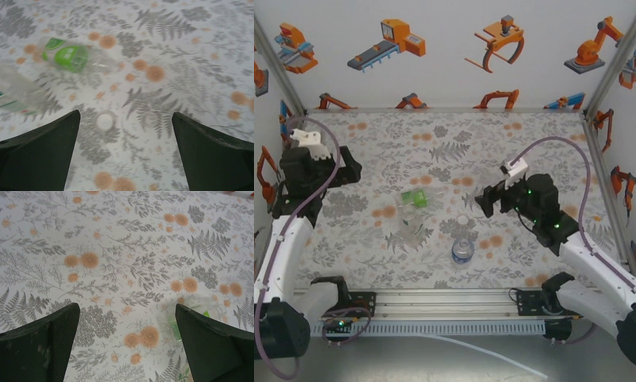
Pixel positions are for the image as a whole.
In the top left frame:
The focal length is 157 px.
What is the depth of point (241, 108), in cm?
30.6
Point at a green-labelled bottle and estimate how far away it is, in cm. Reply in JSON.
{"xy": [75, 58], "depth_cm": 32.4}
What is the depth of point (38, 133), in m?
0.089
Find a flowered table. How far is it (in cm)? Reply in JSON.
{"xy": [190, 48], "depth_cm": 36.5}
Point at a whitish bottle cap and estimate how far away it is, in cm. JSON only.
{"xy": [104, 121], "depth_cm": 32.2}
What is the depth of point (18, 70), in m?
0.387
